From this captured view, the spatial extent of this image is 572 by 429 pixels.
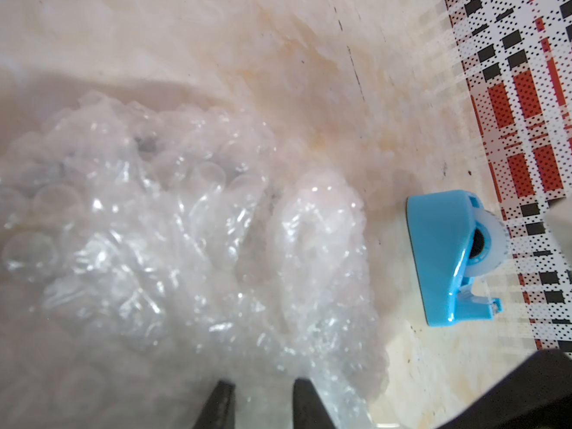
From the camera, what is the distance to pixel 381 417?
17.1 centimetres

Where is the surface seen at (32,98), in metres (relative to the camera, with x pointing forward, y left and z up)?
(0.080, 0.075, 0.032)

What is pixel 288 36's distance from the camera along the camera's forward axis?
0.178 meters

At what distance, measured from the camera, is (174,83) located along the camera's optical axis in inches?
4.57

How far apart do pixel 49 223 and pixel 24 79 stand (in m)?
0.046

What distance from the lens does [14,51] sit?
0.080 meters

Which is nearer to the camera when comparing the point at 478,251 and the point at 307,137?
the point at 307,137

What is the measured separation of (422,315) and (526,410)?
122 millimetres

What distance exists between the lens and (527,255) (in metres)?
0.546

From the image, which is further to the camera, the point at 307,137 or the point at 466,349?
the point at 466,349

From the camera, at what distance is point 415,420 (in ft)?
0.646

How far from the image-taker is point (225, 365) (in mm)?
85

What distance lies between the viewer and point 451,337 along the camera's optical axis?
0.260 metres

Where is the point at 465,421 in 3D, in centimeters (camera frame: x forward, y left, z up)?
(11.7, -6.9, -7.5)

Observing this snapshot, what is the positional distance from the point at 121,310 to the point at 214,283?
2.7 cm

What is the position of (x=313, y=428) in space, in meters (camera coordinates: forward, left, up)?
(0.070, -0.007, -0.049)

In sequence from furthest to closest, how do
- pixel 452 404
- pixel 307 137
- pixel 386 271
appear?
1. pixel 452 404
2. pixel 386 271
3. pixel 307 137

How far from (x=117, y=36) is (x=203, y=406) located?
0.121 metres

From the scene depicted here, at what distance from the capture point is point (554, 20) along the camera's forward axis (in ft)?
1.660

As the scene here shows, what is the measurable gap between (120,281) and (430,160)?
301mm

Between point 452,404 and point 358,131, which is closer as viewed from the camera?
point 358,131

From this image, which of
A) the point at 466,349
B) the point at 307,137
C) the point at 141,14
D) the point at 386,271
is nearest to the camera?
the point at 141,14

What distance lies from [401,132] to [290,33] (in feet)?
0.443
